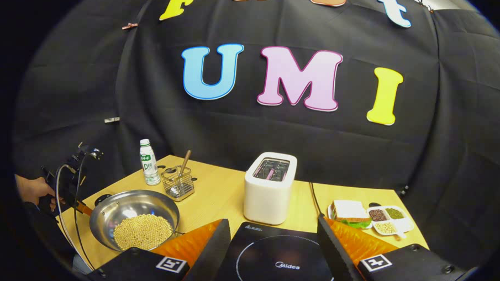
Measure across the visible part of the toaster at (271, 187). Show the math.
Physical size ≈ 12.1 cm
Opposite edges: (244, 183), (291, 191)
Apparent size = √((291 - 244)² + (191 - 183)²) = 48 px
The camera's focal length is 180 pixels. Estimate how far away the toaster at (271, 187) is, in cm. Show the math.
Distance from the camera = focal length · physical size / apparent size = 180 · 12.1 / 48 = 45.4 cm
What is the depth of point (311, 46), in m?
0.69
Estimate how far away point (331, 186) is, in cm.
72.3
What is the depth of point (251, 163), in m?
0.89
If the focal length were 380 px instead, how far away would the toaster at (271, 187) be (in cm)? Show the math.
Distance from the camera = focal length · physical size / apparent size = 380 · 12.1 / 48 = 95.8 cm
